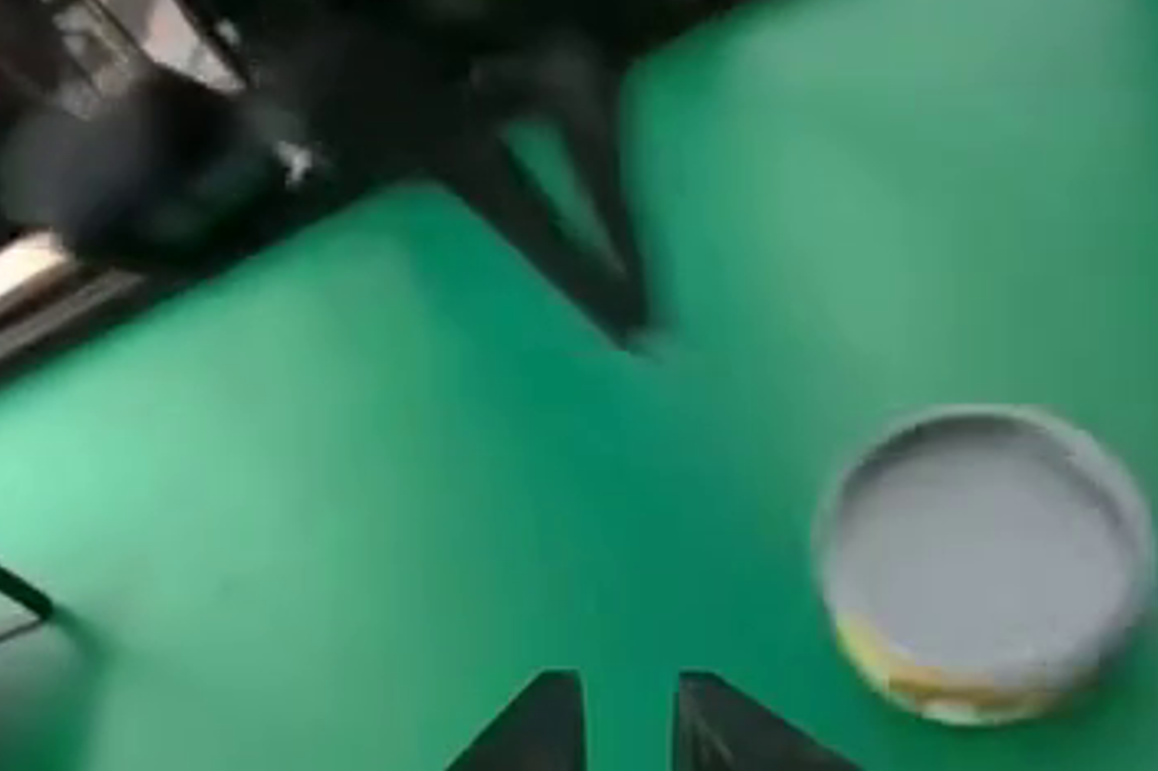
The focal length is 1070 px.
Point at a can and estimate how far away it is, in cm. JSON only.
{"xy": [985, 536], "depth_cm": 23.1}
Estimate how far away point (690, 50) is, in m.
0.452
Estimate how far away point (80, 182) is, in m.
0.210
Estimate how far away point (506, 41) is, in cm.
19.8
